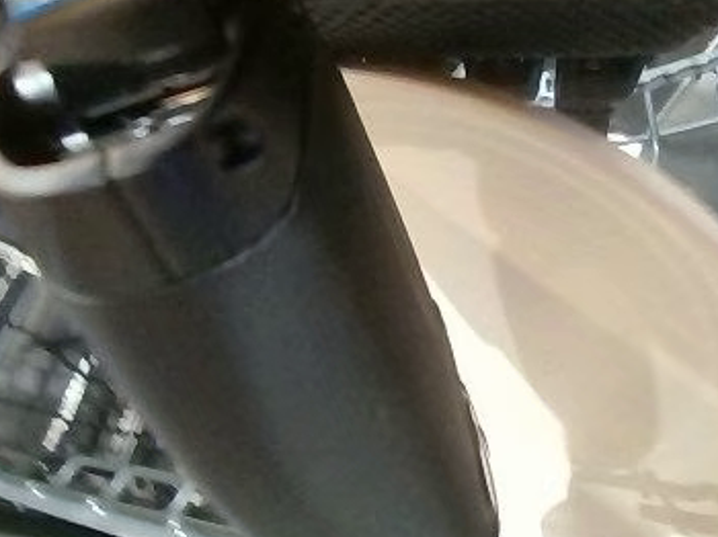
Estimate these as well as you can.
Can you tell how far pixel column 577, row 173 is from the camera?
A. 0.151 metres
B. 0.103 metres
B. 0.103 metres
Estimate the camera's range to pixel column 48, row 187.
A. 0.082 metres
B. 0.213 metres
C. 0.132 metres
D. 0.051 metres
D. 0.051 metres
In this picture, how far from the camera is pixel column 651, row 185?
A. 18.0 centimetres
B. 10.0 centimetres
B. 10.0 centimetres
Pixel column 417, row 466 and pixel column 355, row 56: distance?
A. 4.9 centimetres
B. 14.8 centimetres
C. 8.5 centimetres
A. 4.9 centimetres
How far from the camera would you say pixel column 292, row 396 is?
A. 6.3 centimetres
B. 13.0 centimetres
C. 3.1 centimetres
A. 6.3 centimetres
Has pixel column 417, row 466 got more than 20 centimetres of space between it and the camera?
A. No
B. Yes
A. No
